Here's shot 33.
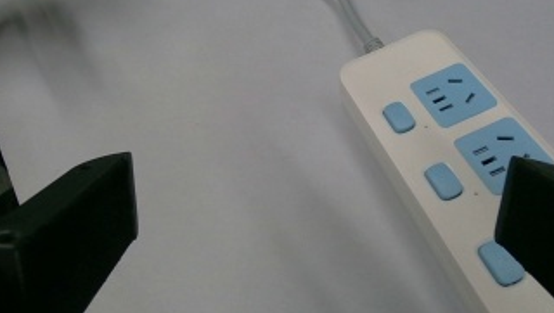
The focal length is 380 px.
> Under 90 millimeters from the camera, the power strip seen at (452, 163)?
No.
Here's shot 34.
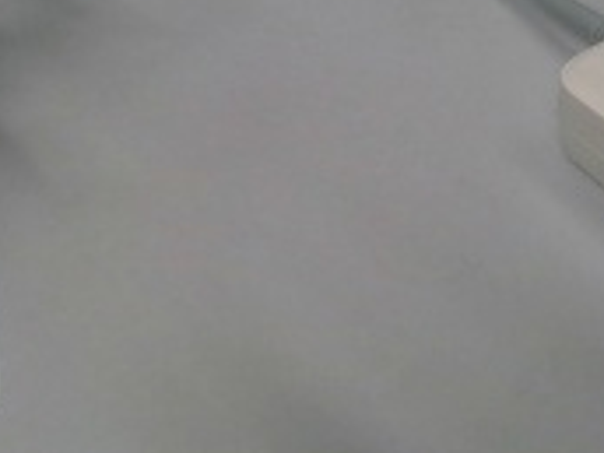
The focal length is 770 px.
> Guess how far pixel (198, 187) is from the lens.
Pixel (198, 187) sits about 267 millimeters away.
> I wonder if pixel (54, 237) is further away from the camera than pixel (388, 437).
Yes.
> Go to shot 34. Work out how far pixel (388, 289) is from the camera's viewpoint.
It's roughly 220 millimeters from the lens.
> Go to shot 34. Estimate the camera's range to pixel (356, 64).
The depth is 288 millimeters.
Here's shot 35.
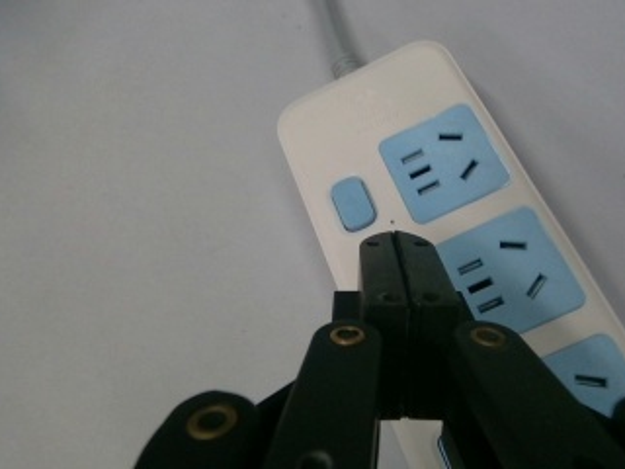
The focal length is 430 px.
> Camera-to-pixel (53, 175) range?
That's 232 millimeters.
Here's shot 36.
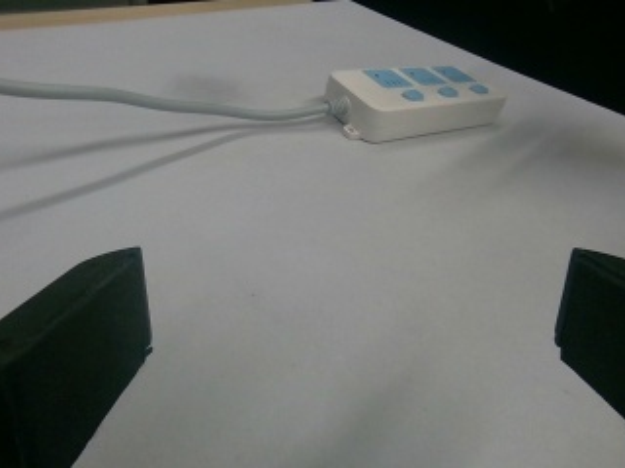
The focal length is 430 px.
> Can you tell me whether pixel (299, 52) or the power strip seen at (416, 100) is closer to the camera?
Closer: the power strip seen at (416, 100)
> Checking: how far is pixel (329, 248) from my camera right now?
It's about 232 millimeters away.
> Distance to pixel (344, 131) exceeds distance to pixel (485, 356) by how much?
I'd say 127 millimeters.
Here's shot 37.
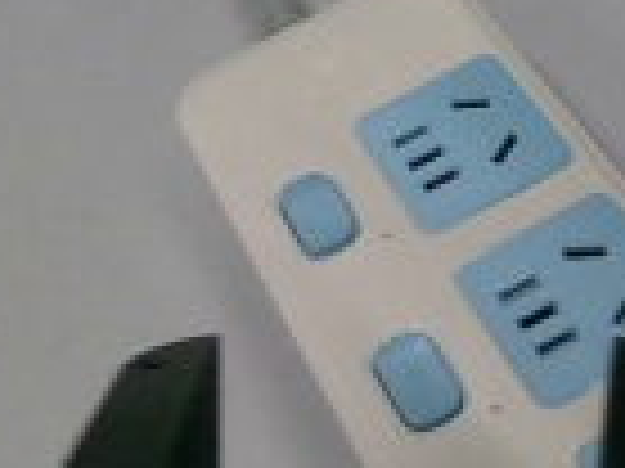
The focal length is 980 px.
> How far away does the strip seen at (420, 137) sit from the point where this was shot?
202 millimeters.
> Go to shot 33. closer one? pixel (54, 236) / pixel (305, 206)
Pixel (54, 236).
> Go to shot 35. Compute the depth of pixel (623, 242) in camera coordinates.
I'd estimate 139 millimeters.
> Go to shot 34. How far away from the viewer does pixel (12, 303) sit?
Around 254 millimeters.
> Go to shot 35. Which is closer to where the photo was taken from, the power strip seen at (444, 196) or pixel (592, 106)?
Looks like the power strip seen at (444, 196).
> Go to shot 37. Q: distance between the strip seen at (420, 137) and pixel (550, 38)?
I'd say 64 millimeters.
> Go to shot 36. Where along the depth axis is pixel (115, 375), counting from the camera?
It's roughly 76 millimeters from the lens.
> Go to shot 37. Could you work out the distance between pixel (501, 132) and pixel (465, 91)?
Approximately 13 millimeters.
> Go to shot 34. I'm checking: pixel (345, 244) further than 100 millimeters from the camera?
Yes.
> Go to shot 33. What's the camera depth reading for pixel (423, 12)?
It's about 270 millimeters away.
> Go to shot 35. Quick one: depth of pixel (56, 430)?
About 187 millimeters.
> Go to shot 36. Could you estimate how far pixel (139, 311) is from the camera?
82 millimeters.
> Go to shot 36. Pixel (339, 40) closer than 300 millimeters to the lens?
No.
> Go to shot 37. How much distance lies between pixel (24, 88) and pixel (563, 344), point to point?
Estimated: 170 millimeters.
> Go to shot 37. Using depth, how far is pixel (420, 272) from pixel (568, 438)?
approx 42 millimeters
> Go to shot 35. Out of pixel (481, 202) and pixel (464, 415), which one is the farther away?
Pixel (481, 202) is more distant.
